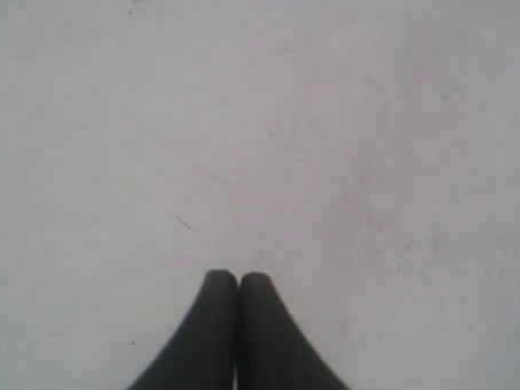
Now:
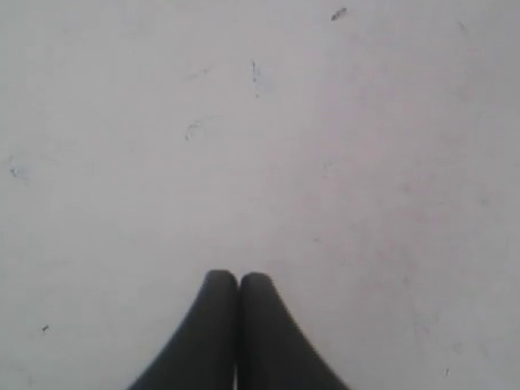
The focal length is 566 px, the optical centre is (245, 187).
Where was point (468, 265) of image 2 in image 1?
[418, 170]
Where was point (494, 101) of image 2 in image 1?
out of view
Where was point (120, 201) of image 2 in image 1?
[53, 90]
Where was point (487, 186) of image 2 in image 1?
[442, 90]
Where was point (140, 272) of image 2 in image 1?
[77, 167]
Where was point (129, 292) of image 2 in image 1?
[65, 189]
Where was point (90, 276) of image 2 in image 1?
[21, 170]
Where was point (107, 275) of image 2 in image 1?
[41, 170]
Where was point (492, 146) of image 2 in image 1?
[451, 47]
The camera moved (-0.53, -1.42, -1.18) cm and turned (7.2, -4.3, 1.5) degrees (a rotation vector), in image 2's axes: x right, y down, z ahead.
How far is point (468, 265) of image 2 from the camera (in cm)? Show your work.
Same point in image 1: (418, 170)
Lens distortion: small
With the camera's turn undone = (418, 170) rotated by (-7.2, 4.3, -1.5) degrees = (467, 237)
Parallax in y = 237 − 265 = -28 px
Pixels from centre = 237 − 187 = 50 px
Depth = (focal length × move down − pixels from centre × move ahead) / parallax = (566 × (-1.42) − 50 × (-1.18)) / (-28) = (-803.72 − (-59)) / (-28) = -744.72 / (-28) = 26.6 cm
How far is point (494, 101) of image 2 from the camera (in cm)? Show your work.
Same point in image 1: out of view, so can't triangulate
Depth by eye ≈ 26.2 cm
